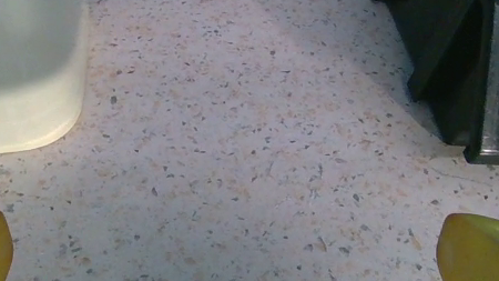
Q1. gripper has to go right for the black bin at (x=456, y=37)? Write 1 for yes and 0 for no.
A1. 1

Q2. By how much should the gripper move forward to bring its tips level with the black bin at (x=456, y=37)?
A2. 11.6cm

